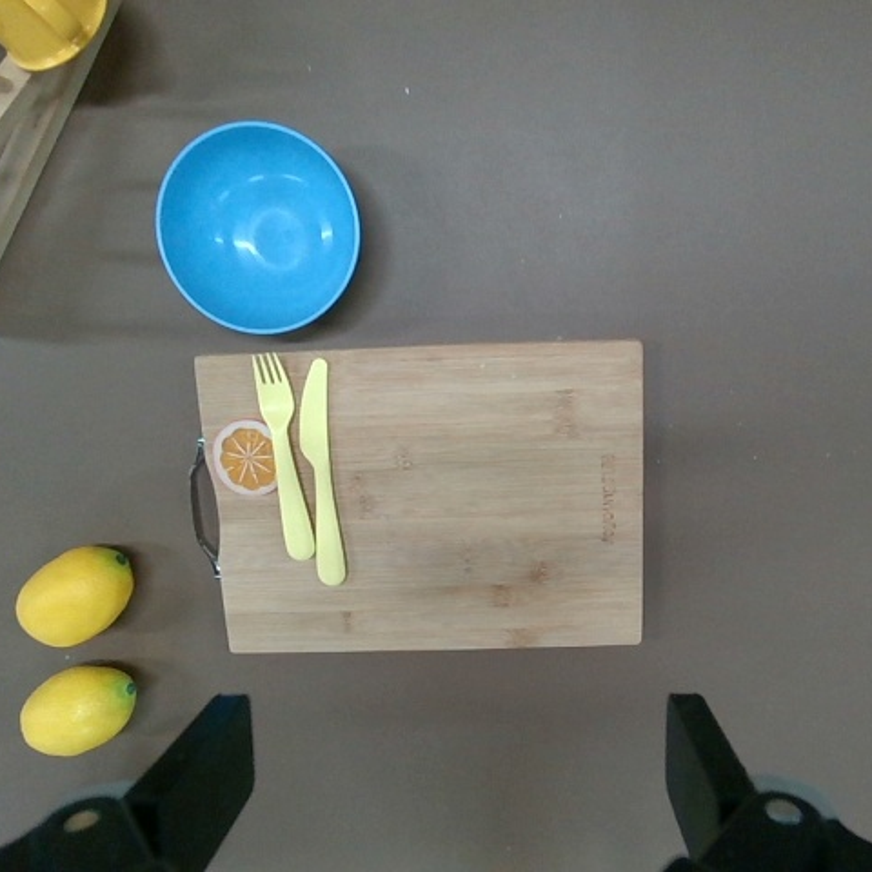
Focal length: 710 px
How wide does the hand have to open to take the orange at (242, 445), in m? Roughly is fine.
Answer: Maybe 0.05 meters.
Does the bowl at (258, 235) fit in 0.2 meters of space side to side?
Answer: yes
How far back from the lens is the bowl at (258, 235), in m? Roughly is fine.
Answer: It's 0.49 meters away.
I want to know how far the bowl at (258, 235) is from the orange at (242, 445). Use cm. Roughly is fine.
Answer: About 15 centimeters.
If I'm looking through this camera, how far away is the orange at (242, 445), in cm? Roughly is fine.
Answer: The depth is 52 centimeters.
